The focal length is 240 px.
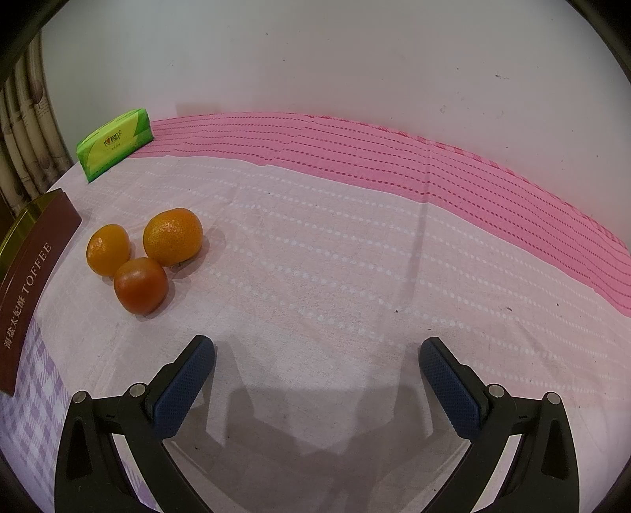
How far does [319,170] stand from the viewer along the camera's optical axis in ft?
0.661

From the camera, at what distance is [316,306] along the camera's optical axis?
125mm

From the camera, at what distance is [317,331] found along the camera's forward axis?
11.7 cm

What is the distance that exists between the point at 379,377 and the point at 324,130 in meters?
0.261

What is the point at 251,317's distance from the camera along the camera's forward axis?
12.1cm

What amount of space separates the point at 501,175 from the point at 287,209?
0.840 ft

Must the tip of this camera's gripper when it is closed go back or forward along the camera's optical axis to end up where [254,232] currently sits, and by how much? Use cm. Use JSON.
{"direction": "forward", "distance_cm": 2.8}

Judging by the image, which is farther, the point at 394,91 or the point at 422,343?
the point at 394,91

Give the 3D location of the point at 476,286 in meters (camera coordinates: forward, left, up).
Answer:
(0.131, -0.102, -0.012)

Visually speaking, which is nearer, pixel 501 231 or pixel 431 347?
pixel 431 347

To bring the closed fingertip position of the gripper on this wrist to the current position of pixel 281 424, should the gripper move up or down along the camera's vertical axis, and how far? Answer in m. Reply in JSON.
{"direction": "down", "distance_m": 0.031}

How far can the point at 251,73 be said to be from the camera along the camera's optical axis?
0.854 feet

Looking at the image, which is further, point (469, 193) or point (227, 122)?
point (227, 122)

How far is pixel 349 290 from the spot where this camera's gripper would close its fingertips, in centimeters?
2.9

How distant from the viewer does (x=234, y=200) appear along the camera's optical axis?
177 millimetres

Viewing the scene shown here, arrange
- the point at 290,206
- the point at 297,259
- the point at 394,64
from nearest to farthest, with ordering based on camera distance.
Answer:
1. the point at 297,259
2. the point at 290,206
3. the point at 394,64

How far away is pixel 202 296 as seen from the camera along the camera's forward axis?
0.127m

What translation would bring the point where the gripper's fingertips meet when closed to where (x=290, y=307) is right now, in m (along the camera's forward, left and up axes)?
(-0.005, 0.014, 0.016)

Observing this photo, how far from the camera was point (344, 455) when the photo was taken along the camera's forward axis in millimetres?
81

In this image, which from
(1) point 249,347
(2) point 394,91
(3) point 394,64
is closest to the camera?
(1) point 249,347

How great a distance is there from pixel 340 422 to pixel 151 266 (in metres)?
0.124

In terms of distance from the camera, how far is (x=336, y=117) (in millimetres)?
278

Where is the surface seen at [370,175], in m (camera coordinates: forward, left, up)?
(0.198, -0.047, 0.081)

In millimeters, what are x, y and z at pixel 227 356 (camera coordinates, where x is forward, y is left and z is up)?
(108, 43, -43)

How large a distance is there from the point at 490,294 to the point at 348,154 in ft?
0.583

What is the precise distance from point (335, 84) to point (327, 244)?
0.786ft

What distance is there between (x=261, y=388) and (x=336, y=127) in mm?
280
